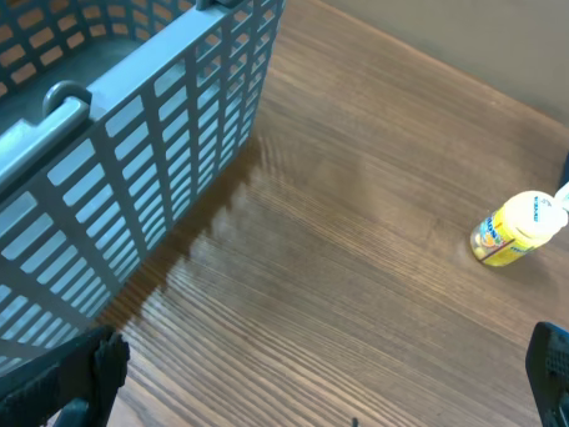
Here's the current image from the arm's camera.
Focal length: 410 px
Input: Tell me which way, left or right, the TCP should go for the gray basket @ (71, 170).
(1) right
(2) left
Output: 2
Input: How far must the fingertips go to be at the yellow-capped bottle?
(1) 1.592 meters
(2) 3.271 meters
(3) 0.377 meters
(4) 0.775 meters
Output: 3
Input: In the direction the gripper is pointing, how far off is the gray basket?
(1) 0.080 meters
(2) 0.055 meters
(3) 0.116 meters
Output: 3
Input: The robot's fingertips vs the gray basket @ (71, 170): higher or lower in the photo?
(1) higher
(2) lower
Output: 2
